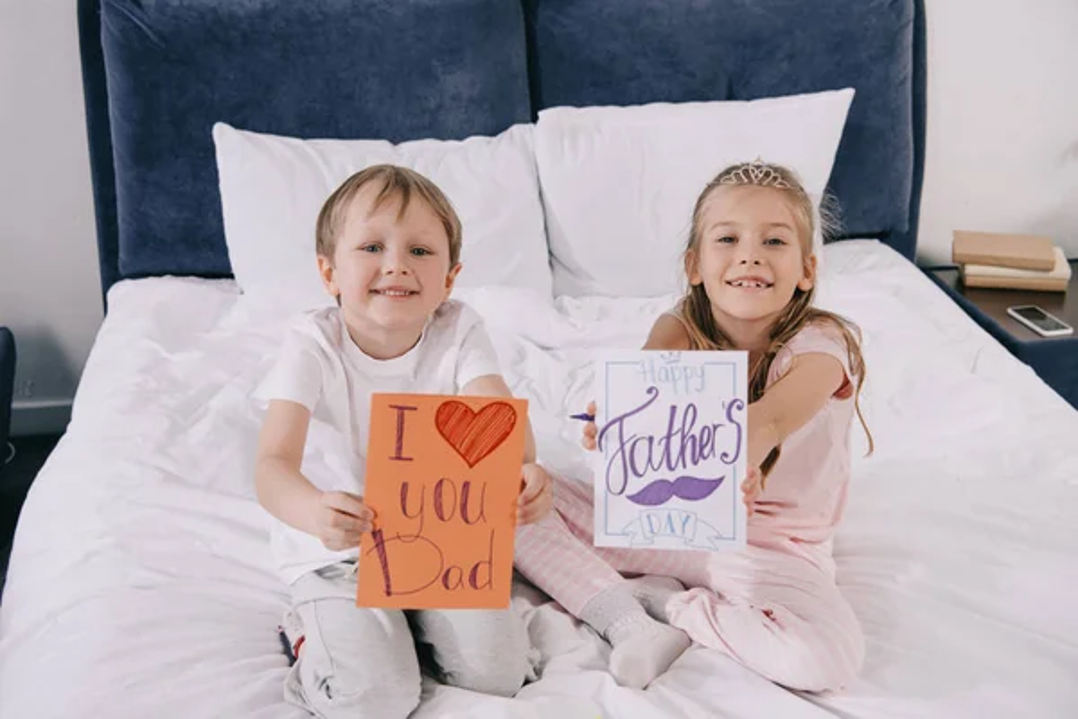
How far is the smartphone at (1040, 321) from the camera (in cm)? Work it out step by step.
Opposite edges: (1006, 309), (1073, 332)
Real size parallel to the image plane ≈ 14.5 cm
Size in pixels = √((1073 − 1006)² + (332 − 309)²) = 71 px
Focal length ≈ 1010 px
Distance = focal length × real size / size in pixels = 1010 × 14.5 / 71 = 206.3 cm
